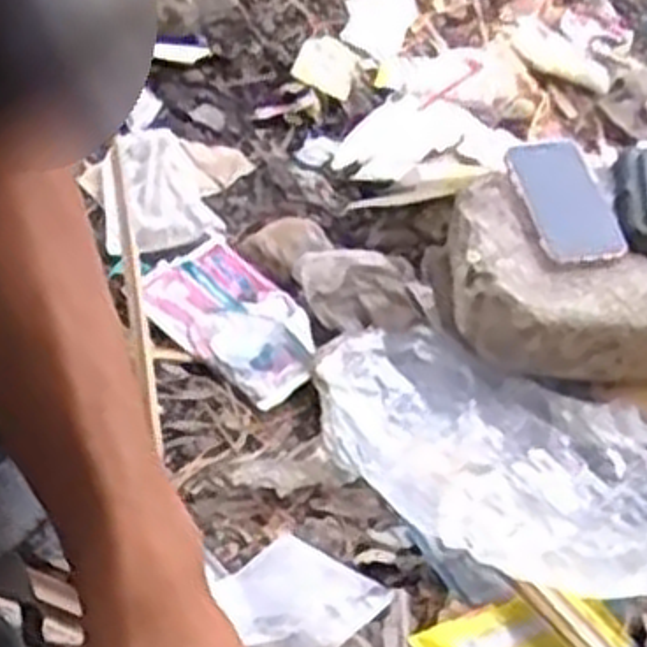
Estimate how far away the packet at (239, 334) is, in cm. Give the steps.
Edges: (161, 260), (306, 383)
Actual span across the line of sight ~ 16.1 cm
Apparent span = sqrt((306 - 161)**2 + (383 - 260)**2) = 190 px
Focal length ~ 1190 px
Distance = focal length * actual span / apparent span = 1190 * 16.1 / 190 = 100.8 cm
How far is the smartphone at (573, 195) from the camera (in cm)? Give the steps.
Edges: (538, 142), (592, 263)
Actual span across the line of sight ~ 11.1 cm
Apparent span = sqrt((592 - 538)**2 + (263 - 142)**2) = 133 px
Distance = focal length * actual span / apparent span = 1190 * 11.1 / 133 = 99.3 cm
